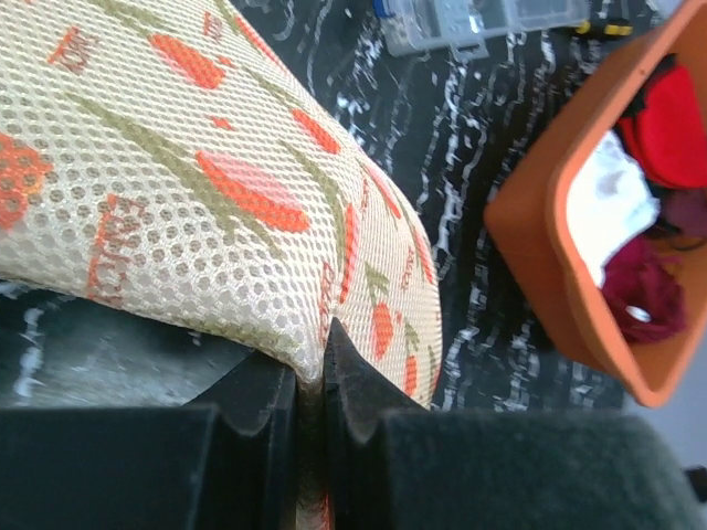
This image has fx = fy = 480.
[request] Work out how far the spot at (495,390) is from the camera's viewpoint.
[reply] 511 millimetres.
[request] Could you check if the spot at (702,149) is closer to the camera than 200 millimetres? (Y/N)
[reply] N.
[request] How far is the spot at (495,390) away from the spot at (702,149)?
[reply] 364 millimetres.
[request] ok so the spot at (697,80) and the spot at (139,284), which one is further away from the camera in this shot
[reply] The spot at (697,80).
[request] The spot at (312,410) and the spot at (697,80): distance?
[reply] 663 millimetres.
